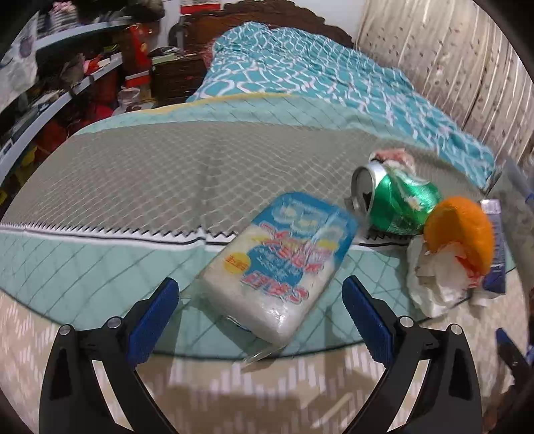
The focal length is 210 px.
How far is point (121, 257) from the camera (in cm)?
13.6
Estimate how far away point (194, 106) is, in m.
0.335
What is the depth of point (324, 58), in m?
1.143
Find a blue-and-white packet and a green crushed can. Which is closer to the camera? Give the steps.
Blue-and-white packet: at (284, 264), depth ~ 11.3 cm
Green crushed can: at (399, 203), depth ~ 14.8 cm
Compare the depths: 11.3 < 14.8
Answer: blue-and-white packet
